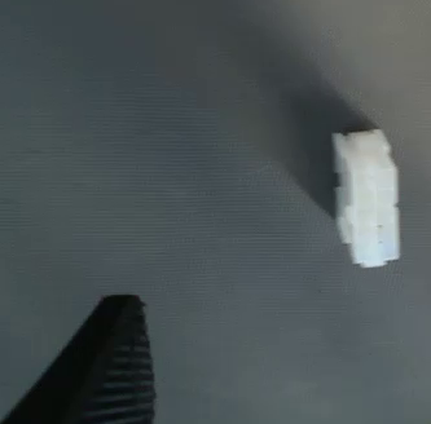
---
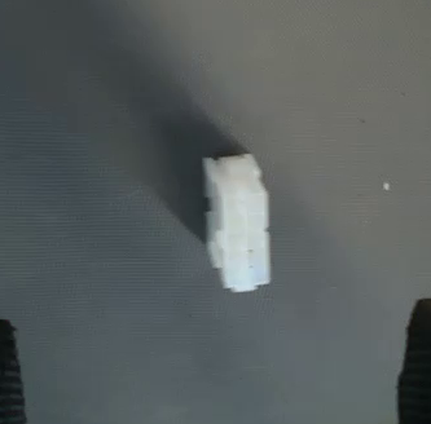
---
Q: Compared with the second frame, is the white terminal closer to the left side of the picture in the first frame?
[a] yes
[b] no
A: [b]
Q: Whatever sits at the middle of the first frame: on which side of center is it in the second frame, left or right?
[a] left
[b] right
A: [a]
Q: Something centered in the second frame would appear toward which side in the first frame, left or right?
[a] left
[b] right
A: [b]
